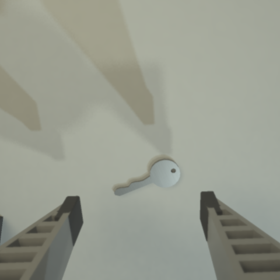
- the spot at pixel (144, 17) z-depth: 6.6 inches
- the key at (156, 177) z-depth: 7.9 inches
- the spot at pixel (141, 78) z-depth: 7.1 inches
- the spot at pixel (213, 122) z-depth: 7.4 inches
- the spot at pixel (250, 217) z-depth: 8.4 inches
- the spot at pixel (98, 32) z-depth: 6.8 inches
